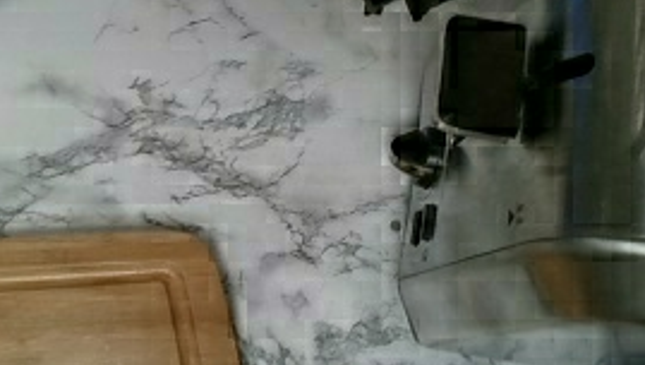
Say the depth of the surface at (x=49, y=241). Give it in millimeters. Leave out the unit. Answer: 332
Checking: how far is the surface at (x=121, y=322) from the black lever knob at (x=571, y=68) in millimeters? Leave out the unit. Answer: 217
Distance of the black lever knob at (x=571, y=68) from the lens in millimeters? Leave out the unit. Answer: 229
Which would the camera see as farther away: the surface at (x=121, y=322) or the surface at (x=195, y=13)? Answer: surface at (x=195, y=13)
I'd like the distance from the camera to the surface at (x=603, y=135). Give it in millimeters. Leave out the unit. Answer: 219
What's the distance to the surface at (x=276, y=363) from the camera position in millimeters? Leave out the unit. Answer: 358
